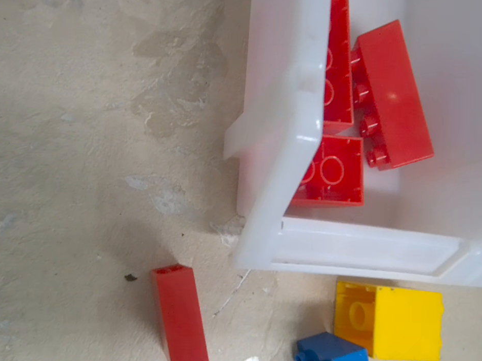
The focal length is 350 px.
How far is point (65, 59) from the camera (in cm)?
16.5
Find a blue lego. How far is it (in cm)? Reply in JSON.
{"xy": [332, 360], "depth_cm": 15.6}
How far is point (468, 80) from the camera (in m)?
0.166
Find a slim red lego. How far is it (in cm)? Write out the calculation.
Position in the image: (174, 283)
Opposite edges: (161, 325), (201, 318)
Size in pixels = sqrt((201 - 161)**2 + (325 - 318)**2) = 41 px
Real size ~ 1.6 cm
Depth = focal length * real size / size in pixels = 350 * 1.6 / 41 = 13.7 cm
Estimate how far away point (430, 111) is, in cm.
18.6
